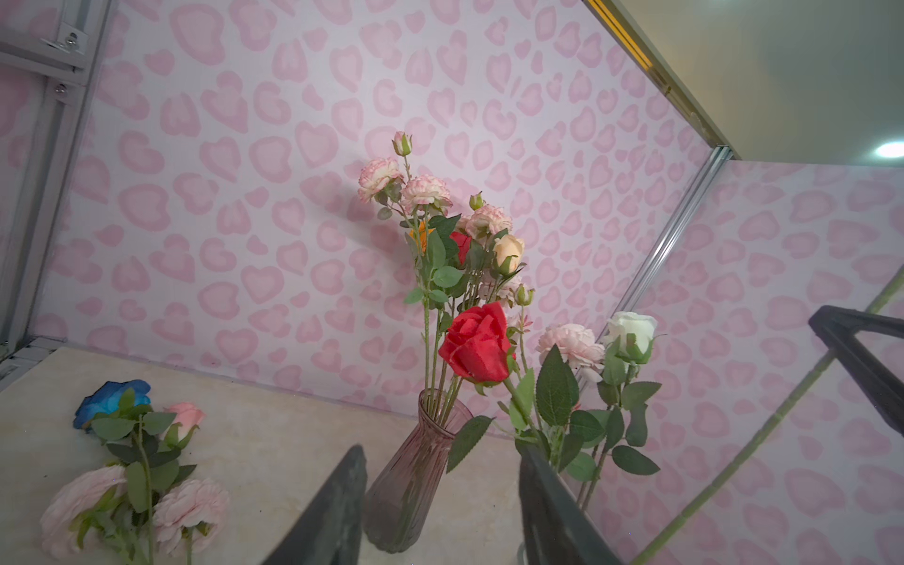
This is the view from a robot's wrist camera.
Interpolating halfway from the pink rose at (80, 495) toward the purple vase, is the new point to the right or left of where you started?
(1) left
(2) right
(2)
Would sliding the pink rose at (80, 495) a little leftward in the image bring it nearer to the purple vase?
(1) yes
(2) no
(2)
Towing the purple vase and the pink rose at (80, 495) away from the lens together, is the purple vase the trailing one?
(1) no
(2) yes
(1)
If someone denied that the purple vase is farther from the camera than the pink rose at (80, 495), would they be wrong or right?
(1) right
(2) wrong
(2)
